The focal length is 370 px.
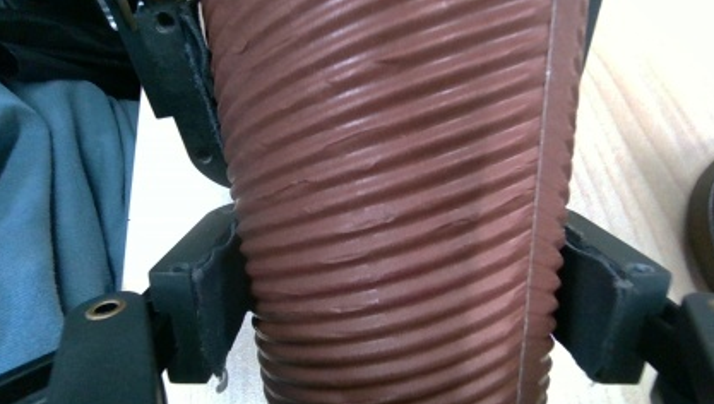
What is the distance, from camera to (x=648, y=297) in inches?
2.49

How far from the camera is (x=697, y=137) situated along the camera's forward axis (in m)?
0.166

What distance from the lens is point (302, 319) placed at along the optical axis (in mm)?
63

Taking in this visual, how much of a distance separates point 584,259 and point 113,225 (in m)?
0.206

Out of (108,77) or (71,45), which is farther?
(108,77)

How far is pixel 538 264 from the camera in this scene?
6.3 cm

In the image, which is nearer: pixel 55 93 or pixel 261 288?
pixel 261 288

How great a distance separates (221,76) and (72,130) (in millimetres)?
185

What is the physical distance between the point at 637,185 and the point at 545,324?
5.18 inches

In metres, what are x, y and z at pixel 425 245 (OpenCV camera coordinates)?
(0.010, 0.007, 0.056)

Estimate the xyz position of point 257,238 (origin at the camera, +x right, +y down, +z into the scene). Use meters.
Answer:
(-0.018, 0.007, 0.068)

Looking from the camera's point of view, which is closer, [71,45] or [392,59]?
[392,59]

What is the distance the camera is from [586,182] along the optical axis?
0.536ft

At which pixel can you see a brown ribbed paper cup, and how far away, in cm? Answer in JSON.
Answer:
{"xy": [398, 196], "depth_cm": 5.5}

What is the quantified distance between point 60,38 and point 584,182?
29.1cm

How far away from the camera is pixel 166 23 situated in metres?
0.078

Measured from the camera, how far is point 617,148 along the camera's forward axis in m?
0.168

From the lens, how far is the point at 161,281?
0.064 metres
